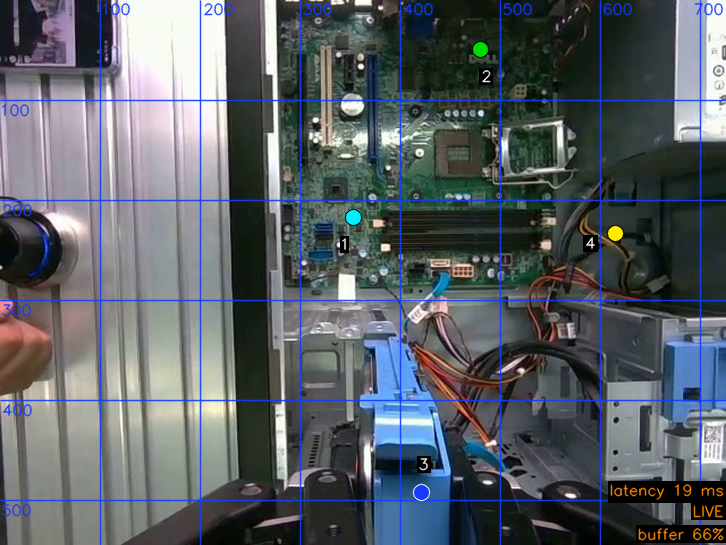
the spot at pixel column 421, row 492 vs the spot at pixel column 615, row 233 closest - The spot at pixel column 421, row 492
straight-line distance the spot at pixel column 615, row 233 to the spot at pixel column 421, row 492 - 385 millimetres
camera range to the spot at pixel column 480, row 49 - 394 millimetres
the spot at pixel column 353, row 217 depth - 402 millimetres
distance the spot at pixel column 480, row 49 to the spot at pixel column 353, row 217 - 186 millimetres
